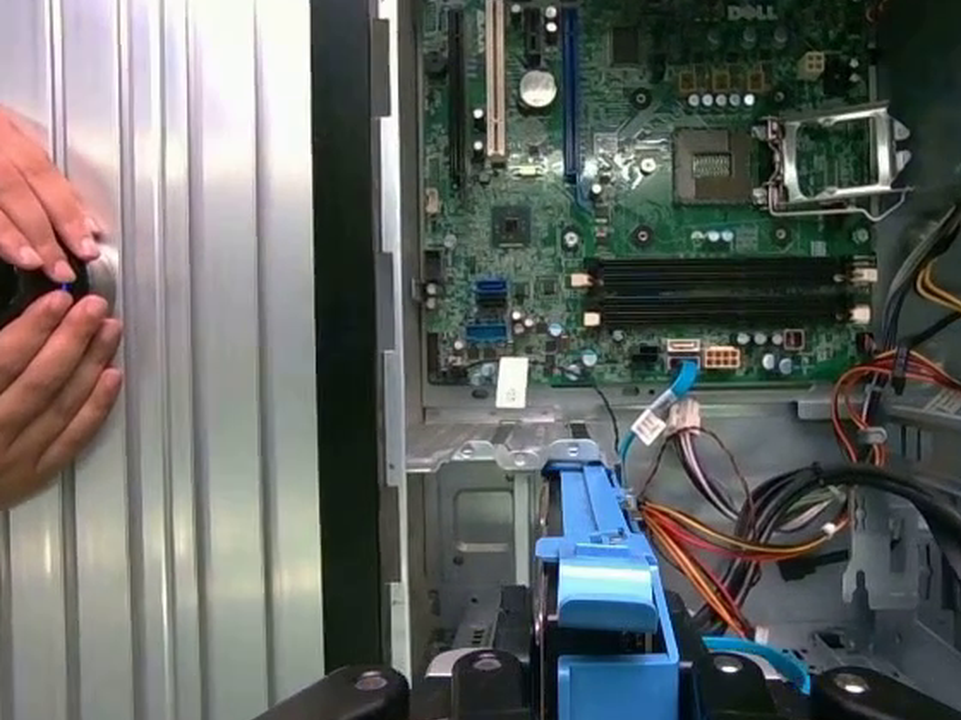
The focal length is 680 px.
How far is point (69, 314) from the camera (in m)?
0.360
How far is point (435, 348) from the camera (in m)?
0.366
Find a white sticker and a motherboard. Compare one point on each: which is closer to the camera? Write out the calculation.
White sticker: pixel (512, 372), depth ≈ 31.3 cm
Motherboard: pixel (601, 76), depth ≈ 36.6 cm
Compare the depths: 31.3 < 36.6
Closer to the camera: white sticker
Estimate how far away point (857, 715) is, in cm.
10.1
